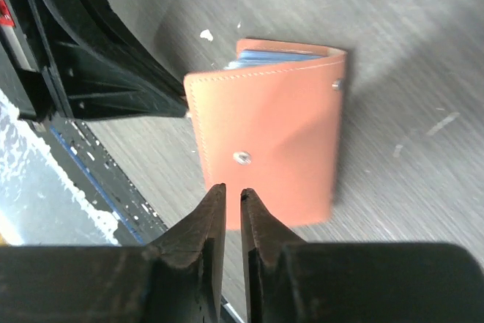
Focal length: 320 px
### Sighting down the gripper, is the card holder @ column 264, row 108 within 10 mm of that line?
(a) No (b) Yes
a

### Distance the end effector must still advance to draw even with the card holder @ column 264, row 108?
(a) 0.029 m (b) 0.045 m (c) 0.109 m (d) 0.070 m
b

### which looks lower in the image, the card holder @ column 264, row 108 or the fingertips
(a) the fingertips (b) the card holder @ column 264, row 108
a

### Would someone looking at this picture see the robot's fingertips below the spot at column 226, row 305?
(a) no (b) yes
a

